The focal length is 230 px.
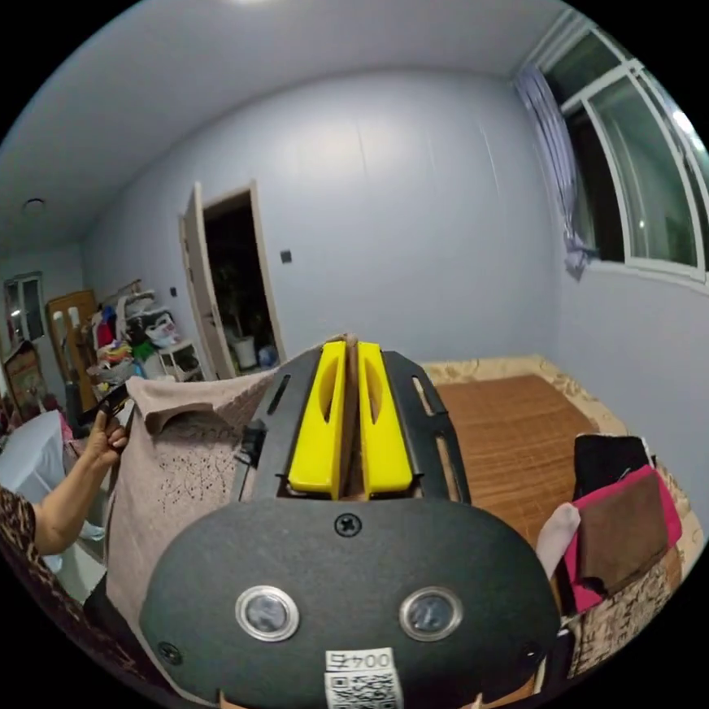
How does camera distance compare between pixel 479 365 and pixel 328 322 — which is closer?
pixel 479 365

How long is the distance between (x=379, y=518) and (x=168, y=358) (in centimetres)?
290.5

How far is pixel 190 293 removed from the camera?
2.161 meters

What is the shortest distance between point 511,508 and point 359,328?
1746 millimetres

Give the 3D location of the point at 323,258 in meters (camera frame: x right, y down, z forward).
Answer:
(-0.269, -0.825, 1.863)

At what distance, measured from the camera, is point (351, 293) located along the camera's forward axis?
75.97 inches

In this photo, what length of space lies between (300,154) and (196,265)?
1436 millimetres

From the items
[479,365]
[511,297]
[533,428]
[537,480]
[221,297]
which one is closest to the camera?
[537,480]

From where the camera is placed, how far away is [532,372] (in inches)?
39.79

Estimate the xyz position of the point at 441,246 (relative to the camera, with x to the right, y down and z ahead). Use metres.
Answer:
(0.718, -0.881, 1.677)

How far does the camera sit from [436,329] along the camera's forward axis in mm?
1917

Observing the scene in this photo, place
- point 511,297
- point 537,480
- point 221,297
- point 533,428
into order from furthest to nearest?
point 221,297
point 511,297
point 533,428
point 537,480

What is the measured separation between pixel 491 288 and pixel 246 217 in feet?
8.227

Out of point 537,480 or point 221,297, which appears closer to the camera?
point 537,480

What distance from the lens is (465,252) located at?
5.429 ft

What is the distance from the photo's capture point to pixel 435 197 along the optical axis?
5.079ft

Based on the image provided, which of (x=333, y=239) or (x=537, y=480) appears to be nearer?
(x=537, y=480)

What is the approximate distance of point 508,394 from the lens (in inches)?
34.90

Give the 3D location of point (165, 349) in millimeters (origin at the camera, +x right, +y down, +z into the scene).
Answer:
(-2109, -59, 2028)

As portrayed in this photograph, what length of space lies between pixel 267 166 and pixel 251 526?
2528 millimetres

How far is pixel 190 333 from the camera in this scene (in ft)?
7.590

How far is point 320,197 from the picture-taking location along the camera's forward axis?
1.683 metres

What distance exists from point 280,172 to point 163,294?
6.684 ft
